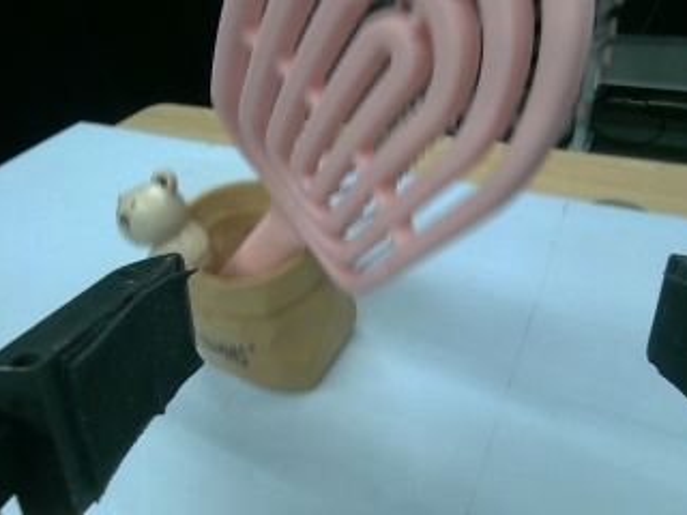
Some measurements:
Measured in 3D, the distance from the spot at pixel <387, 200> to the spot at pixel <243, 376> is 133 millimeters.
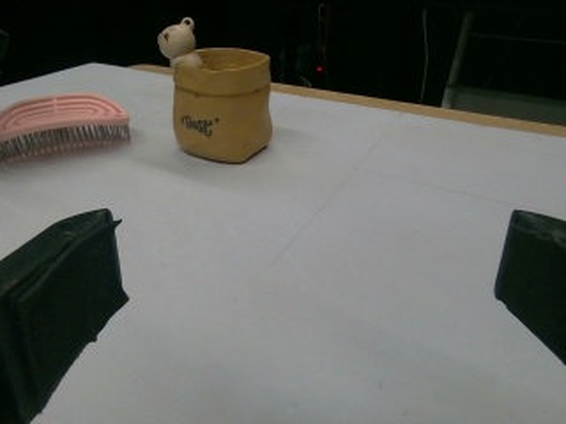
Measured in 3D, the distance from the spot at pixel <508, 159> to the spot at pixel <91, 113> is 363 millimeters.
